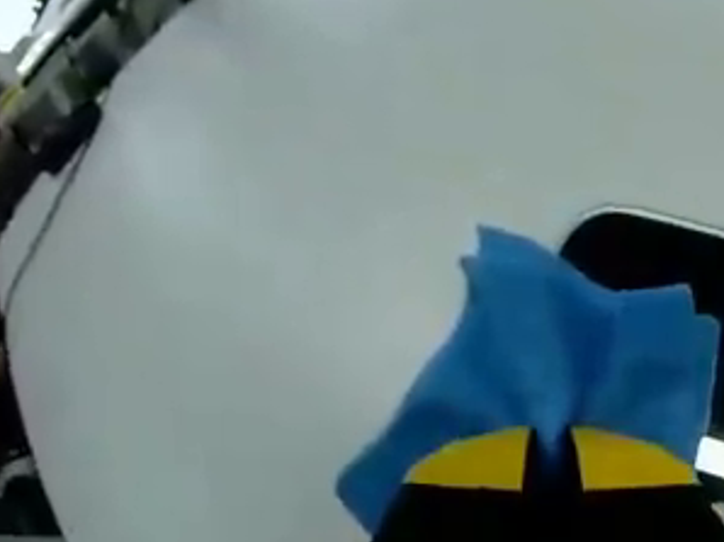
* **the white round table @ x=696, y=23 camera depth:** 0.176 m
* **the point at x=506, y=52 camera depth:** 0.228 m
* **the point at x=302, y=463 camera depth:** 0.173 m
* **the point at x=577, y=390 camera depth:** 0.107 m
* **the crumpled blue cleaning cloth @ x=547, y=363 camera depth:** 0.112 m
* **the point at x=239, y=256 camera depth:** 0.249 m
